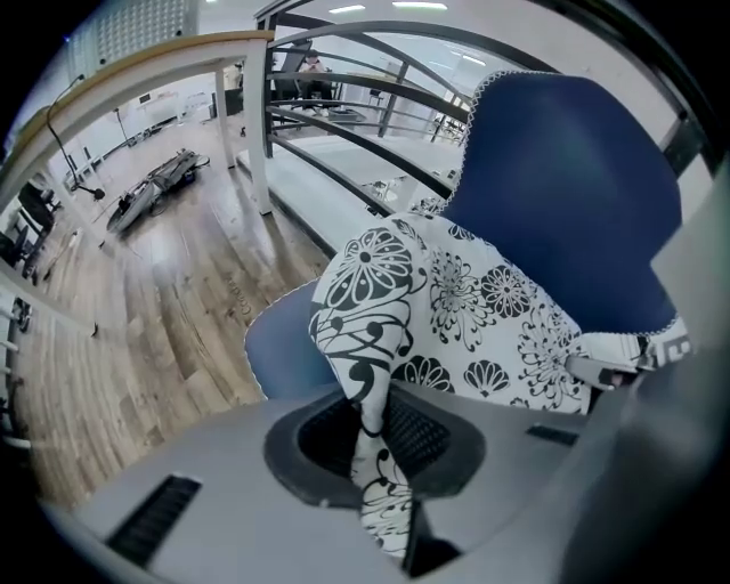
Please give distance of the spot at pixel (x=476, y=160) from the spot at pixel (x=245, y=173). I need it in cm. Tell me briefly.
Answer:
Approximately 132.1 centimetres.
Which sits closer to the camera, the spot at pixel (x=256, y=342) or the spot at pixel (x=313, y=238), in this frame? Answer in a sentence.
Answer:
It looks like the spot at pixel (x=256, y=342) is nearer.
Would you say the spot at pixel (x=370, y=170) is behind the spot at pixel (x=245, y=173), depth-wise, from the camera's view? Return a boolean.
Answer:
True
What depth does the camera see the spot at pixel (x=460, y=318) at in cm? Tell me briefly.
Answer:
Looks like 16.7 centimetres.
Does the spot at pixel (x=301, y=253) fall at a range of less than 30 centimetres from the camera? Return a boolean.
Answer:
False
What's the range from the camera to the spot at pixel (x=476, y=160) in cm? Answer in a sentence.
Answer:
The spot at pixel (x=476, y=160) sits about 20.0 centimetres away.
